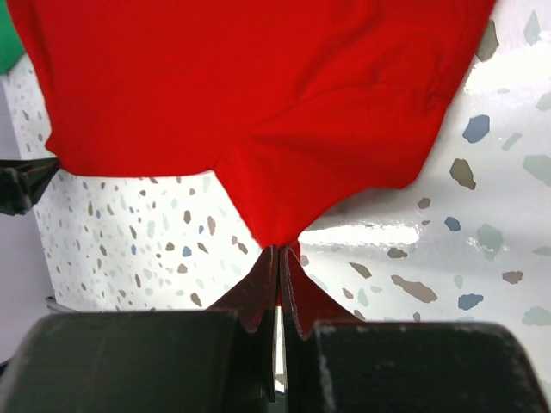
From the viewpoint of this photo, pixel <478, 72> is 181 millimetres away.
Pixel <127, 38> is at a depth of 364 millimetres.
Measured from the camera, the closer of pixel <343, 102> and pixel <475, 18> is pixel <475, 18>.
Looking at pixel <138, 181> and pixel <428, 333>, the camera sits closer to pixel <428, 333>.
The distance separating pixel <478, 72> and pixel <428, 333> is roughly 196 millimetres.
The distance from pixel <127, 38> to pixel <350, 19> is 271 millimetres.
The straight-line distance between pixel <343, 102> and pixel <138, 181> is 293 millimetres.
The camera is separated from pixel <350, 19> by 209 millimetres.
